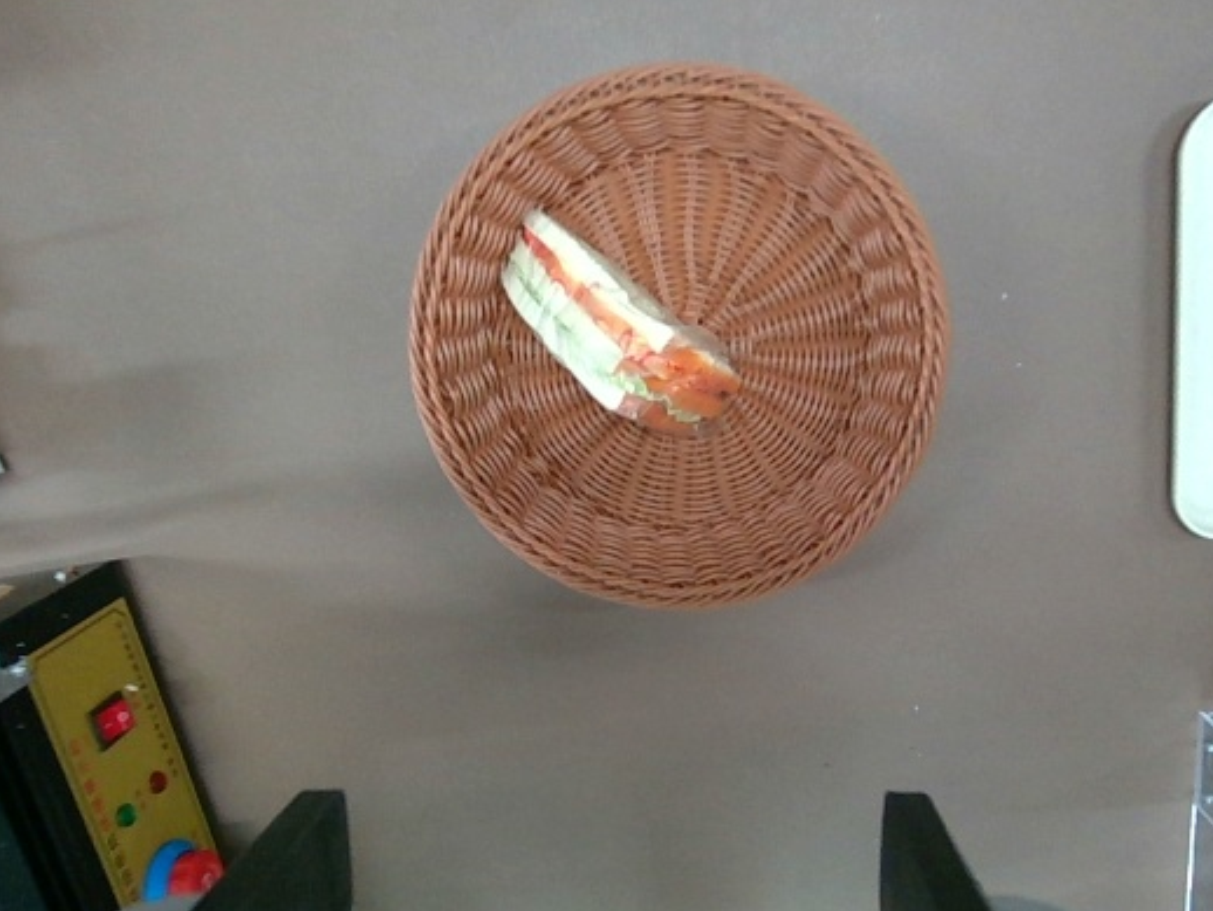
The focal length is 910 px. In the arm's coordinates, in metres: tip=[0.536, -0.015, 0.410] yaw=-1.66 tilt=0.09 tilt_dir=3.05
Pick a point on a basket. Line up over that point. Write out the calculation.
Basket: pixel (748, 209)
Where the gripper would land: (665, 437)
Offset right in the image: about 0.050 m
Offset up in the image: about 0.129 m
Image right, in the arm's axes = (cos(yaw), sin(yaw)) = (cos(-1.66), sin(-1.66)) = (-0.089, -0.996)
Image up, in the arm's axes = (-sin(yaw), cos(yaw)) = (0.996, -0.089)
Move = offset right * image right + offset up * image up = 0.050 * (-0.089, -0.996) + 0.129 * (0.996, -0.089) = (0.124, -0.061) m
Target = tip + move = (0.536, -0.015) + (0.124, -0.061) = (0.660, -0.076) m
Length of the move = sqrt(0.124^2 + (-0.061)^2) = 0.138 m
Lined up before the move (within 0.02 m)? 0.138 >= 0.02, so no
